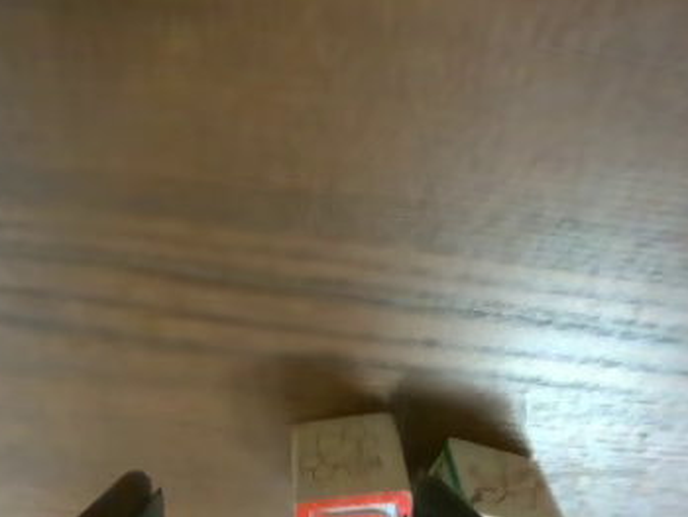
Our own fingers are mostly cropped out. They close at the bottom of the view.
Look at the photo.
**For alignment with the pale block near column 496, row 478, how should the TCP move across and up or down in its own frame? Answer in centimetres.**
6.0 right / 5.5 down

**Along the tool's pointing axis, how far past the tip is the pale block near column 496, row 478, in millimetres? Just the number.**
66

